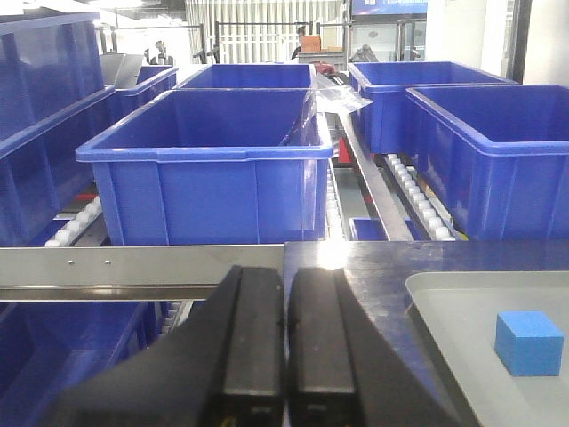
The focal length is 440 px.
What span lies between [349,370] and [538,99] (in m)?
1.08

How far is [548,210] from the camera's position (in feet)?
2.03

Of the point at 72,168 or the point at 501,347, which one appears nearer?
the point at 501,347

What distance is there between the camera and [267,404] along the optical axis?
72 millimetres

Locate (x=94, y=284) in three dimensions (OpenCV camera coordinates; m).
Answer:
(-0.274, 0.138, 0.678)

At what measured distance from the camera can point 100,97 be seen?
93.4cm

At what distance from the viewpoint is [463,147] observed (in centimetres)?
66.3

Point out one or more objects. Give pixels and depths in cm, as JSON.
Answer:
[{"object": "blue bins", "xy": [214, 170], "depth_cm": 59.9}, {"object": "steel shelf beam", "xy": [134, 261], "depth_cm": 65.6}]

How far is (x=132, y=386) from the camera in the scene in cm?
6.4

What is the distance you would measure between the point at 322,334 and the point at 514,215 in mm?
629

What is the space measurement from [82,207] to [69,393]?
0.91 m

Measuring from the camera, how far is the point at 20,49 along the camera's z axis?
0.69 m

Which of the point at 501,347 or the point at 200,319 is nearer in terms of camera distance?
the point at 200,319

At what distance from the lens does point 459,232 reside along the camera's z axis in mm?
684

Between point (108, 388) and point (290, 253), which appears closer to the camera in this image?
point (108, 388)

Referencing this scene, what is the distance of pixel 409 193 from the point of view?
868 millimetres

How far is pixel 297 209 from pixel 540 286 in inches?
11.94

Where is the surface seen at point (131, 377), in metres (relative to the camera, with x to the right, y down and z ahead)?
(-0.022, 0.028, 0.067)
